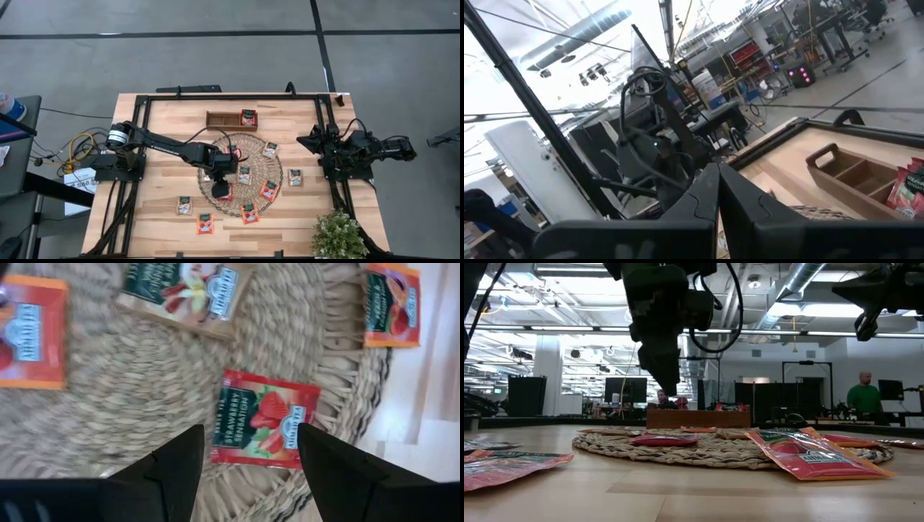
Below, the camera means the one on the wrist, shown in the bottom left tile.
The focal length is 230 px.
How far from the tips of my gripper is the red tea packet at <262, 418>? 2.3 inches
